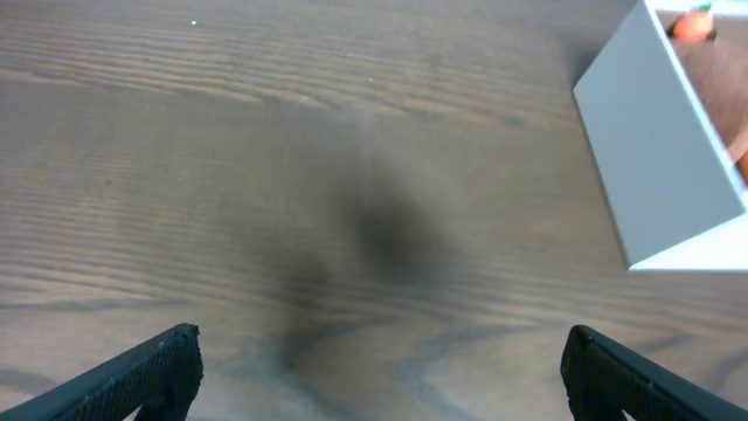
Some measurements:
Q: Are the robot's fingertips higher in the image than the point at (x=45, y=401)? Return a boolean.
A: True.
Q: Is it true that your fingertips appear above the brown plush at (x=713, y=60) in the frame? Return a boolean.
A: False.
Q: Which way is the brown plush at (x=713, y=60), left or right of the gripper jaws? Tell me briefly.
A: Right.
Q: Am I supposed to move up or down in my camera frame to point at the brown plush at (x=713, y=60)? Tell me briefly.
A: Up.
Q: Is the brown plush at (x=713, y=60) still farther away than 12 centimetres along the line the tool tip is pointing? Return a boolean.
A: True
